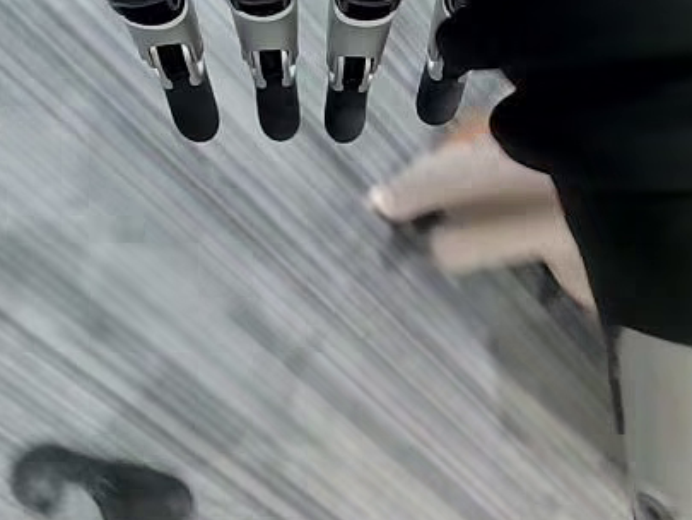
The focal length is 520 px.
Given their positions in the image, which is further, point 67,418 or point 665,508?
point 67,418

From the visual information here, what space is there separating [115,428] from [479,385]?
0.482 meters

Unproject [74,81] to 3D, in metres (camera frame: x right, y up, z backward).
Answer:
(-0.286, 0.188, -0.521)

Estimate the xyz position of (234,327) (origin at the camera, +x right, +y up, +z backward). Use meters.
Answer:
(-0.132, -0.079, -0.608)

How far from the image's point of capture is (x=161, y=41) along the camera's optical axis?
0.129 meters

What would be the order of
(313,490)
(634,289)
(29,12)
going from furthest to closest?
1. (313,490)
2. (29,12)
3. (634,289)

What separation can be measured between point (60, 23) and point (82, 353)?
13.61 inches

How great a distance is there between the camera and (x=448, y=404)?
742 mm

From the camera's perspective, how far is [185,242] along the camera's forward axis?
578 millimetres

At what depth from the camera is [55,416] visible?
0.537 m

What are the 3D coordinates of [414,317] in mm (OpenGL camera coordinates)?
(91, -76, -706)

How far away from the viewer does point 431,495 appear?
2.444 feet

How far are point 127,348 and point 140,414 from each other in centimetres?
7.6

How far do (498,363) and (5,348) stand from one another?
0.621 metres

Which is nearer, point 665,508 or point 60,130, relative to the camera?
point 665,508

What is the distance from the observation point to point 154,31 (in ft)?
0.409

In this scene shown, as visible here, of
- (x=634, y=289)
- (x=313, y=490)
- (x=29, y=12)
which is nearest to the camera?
(x=634, y=289)

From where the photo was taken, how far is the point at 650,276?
6.6 centimetres

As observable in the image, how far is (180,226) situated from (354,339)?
0.263 metres

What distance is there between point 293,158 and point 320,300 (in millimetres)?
180

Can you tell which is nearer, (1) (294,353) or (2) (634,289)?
(2) (634,289)

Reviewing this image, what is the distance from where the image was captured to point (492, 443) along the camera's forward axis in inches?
30.65

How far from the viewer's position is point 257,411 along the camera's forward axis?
0.628m
